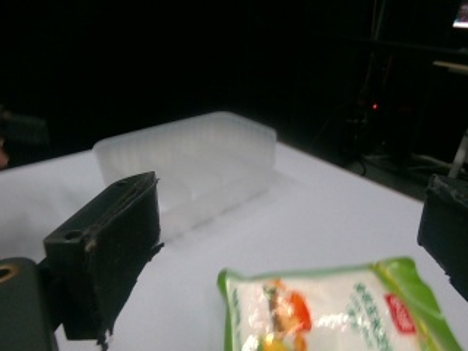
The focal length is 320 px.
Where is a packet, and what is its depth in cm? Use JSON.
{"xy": [357, 307], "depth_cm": 28.6}
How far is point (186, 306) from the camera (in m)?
0.32
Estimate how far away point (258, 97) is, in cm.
151.0
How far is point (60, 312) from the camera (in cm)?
5.6
